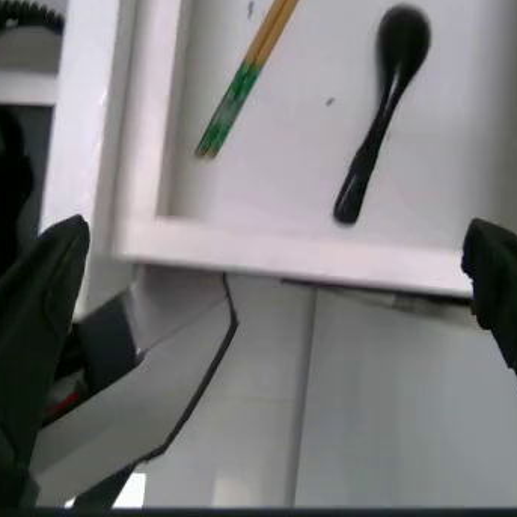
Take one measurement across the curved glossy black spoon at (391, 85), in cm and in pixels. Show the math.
Real size ≈ 15.4 cm
Edge pixels: (358, 218), (411, 7)
Size in pixels = √((411 − 358)² + (218 − 7)²) = 218 px
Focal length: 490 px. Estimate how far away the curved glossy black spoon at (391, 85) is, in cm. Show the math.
Depth = focal length × real size / size in pixels = 490 × 15.4 / 218 = 34.6 cm
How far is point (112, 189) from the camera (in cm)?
19.9
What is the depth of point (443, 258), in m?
0.219
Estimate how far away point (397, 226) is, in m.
0.348
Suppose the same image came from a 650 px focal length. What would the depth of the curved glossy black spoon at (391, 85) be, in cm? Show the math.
Depth = focal length × real size / size in pixels = 650 × 15.4 / 218 = 45.9 cm
